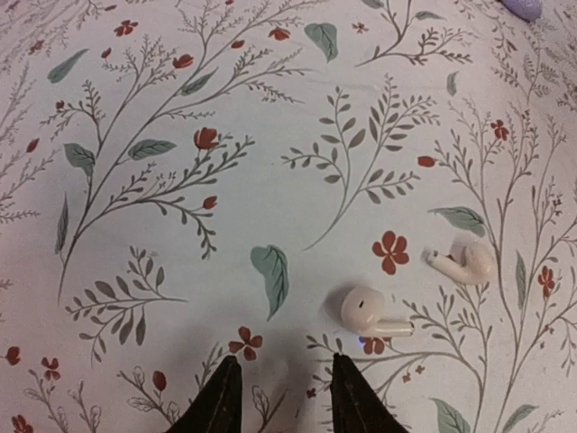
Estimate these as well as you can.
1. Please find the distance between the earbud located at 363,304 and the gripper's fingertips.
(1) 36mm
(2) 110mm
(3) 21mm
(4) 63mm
(1) 36mm
